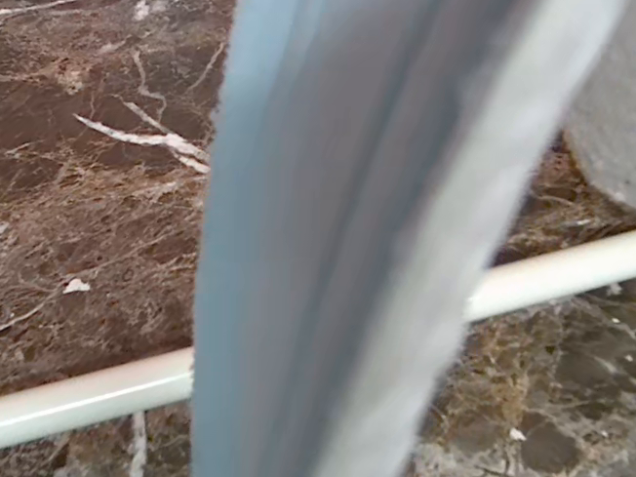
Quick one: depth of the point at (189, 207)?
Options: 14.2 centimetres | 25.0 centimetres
25.0 centimetres
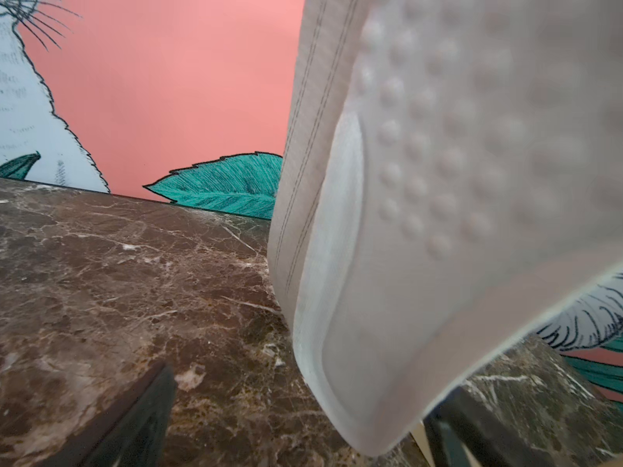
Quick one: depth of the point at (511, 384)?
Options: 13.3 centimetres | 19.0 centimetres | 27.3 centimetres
27.3 centimetres
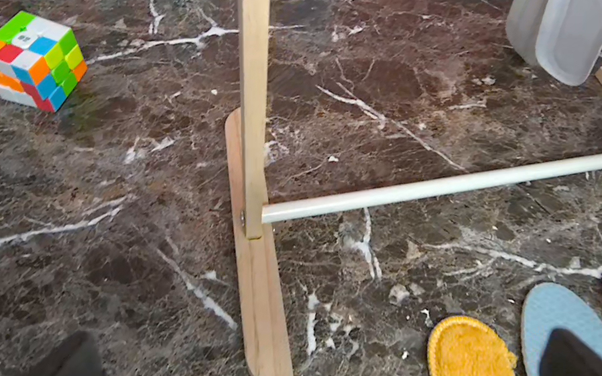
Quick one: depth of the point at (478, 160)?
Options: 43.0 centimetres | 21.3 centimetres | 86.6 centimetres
43.0 centimetres
